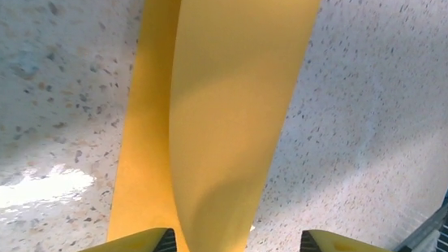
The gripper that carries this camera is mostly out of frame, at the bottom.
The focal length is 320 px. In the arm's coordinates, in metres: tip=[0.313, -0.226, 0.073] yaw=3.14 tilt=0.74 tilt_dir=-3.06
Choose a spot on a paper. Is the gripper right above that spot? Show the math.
Paper: at (226, 34)
Where the gripper would land: (141, 162)
Error right in the image ~ 0.047 m
Error up in the image ~ 0.050 m
Image right, in the arm's axes = (cos(yaw), sin(yaw)) = (cos(3.14), sin(3.14)) = (-1.000, 0.002)
Image up, in the arm's axes = (-sin(yaw), cos(yaw)) = (-0.002, -1.000)
Move = error right * image right + error up * image up = 0.047 * (-1.000, 0.002) + 0.050 * (-0.002, -1.000) = (-0.047, -0.050) m
New position = tip + move = (0.313, -0.226) + (-0.047, -0.050) = (0.266, -0.276) m
Distance to move = sqrt((-0.047)**2 + (-0.050)**2) = 0.069 m
Lined up (within 0.02 m)? 0.069 >= 0.02, so no
